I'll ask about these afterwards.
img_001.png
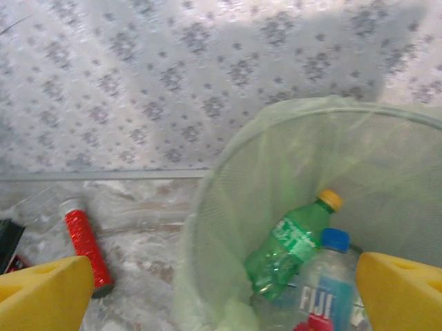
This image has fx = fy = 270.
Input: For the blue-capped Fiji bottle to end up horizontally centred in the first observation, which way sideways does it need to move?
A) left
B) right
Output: A
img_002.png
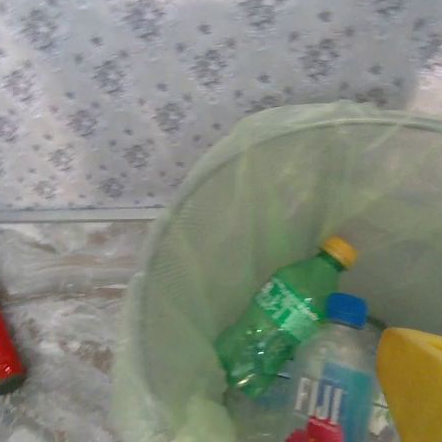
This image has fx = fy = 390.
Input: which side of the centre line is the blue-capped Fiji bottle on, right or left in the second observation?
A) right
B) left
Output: A
